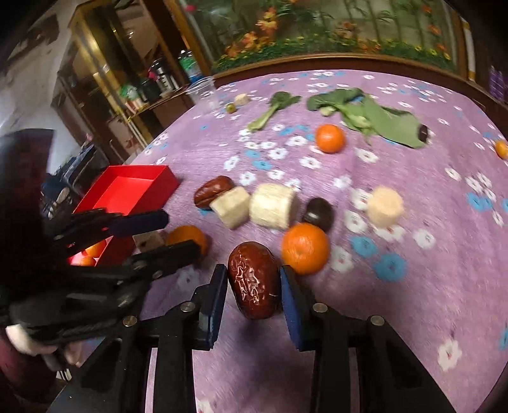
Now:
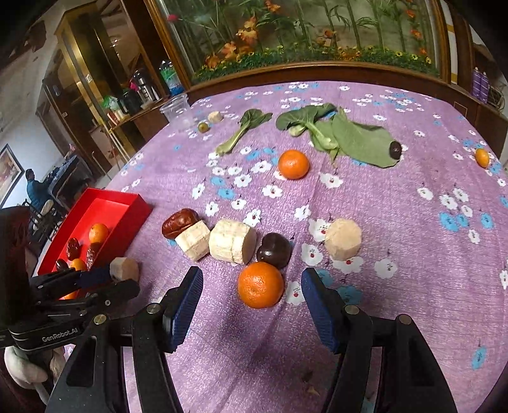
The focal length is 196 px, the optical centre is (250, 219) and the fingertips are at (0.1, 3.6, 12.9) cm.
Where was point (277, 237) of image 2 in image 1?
[321, 201]
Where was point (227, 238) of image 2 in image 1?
[271, 199]
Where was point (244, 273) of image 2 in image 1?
[289, 235]
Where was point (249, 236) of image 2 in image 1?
[293, 200]
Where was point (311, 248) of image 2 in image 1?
[353, 215]
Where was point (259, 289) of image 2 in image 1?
[306, 251]
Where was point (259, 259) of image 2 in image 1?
[304, 221]
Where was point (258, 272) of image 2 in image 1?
[304, 234]
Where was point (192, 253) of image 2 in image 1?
[229, 219]
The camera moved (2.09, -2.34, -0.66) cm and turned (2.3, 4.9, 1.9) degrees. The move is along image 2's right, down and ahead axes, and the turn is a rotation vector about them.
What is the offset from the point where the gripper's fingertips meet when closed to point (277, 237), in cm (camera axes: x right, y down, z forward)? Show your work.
In image 1: (321, 201)
Lens distortion: small
Without the rotation = (321, 201) rotated by (-2.3, -4.9, -1.9) degrees = (302, 207)
Parallax in y = 207 − 237 = -30 px
Pixels from centre = 207 − 219 = -12 px
Depth = (focal length × move down − pixels from centre × move ahead) / parallax = (196 × (-2.34) − (-12) × (-0.66)) / (-30) = (-458.64 − 7.92) / (-30) = -466.56 / (-30) = 15.6 cm
Right of the camera = (x − centre x) × depth / focal length = (277 − 250) × 15.6 / 196 = 2.1 cm
Down from the camera = (y − centre y) × depth / focal length = (237 − 219) × 15.6 / 196 = 1.4 cm
From the fingertips = (right, down, depth) − fingertips = (2.1, 1.4, 15.6) − (0.1, 3.6, 12.9) = (2.0, -2.2, 2.7) cm
Would closing now pinch that exact spot? no
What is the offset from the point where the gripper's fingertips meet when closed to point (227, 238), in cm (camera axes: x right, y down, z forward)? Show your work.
In image 1: (271, 199)
Lens distortion: small
Without the rotation = (271, 199) rotated by (-2.3, -4.9, -1.9) degrees = (254, 207)
Parallax in y = 207 − 238 = -31 px
Pixels from centre = 207 − 219 = -12 px
Depth = (focal length × move down − pixels from centre × move ahead) / parallax = (196 × (-2.34) − (-12) × (-0.66)) / (-31) = (-458.64 − 7.92) / (-31) = -466.56 / (-31) = 15.1 cm
Right of the camera = (x − centre x) × depth / focal length = (227 − 250) × 15.1 / 196 = -1.8 cm
Down from the camera = (y − centre y) × depth / focal length = (238 − 219) × 15.1 / 196 = 1.5 cm
From the fingertips = (right, down, depth) − fingertips = (-1.8, 1.5, 15.1) − (0.1, 3.6, 12.9) = (-1.9, -2.1, 2.2) cm
Would closing now pinch that exact spot? no
